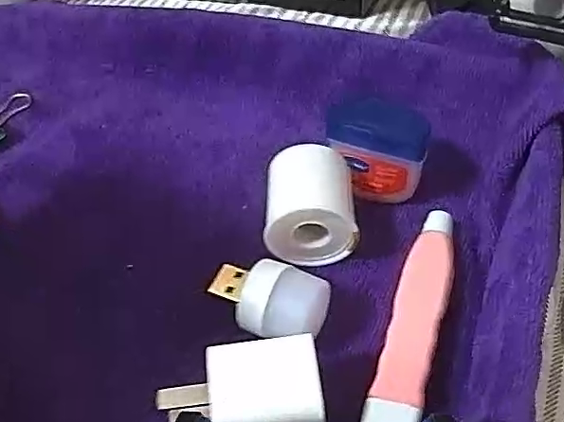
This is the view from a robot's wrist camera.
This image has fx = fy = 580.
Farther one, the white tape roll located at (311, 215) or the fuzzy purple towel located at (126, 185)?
The fuzzy purple towel
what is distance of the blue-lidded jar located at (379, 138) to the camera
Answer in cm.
19.0 cm
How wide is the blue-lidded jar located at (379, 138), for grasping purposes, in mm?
34 mm
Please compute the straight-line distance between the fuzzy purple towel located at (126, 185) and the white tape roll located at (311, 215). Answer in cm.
8.8 cm
